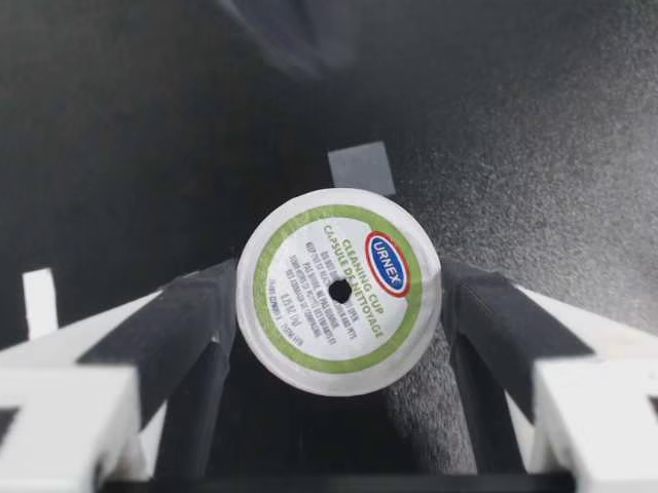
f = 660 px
Input: depth of the point at 533,92
A. 214 millimetres B. 332 millimetres
Output: A
Input: How far is the point at 259,365 from the point at 281,411? (in millimeters)
Output: 15 millimetres
Input: Does the point at 355,86 fall at a range of less than 120 millimetres from the camera?
A. Yes B. No
Output: B
Input: Is the point at 428,178 at less than 440 millimetres from the camera?
A. Yes B. No
Output: A
Input: I'm wondering how far the point at 428,178 is from the point at 533,92.
A. 72 millimetres B. 45 millimetres
Output: B
Input: Give the depth of the point at 124,119 relative to the camera.
A. 215 millimetres B. 401 millimetres
Output: A
Input: Please report the distance between the lens and the point at 281,411.
A. 335 millimetres B. 574 millimetres C. 195 millimetres
Output: C
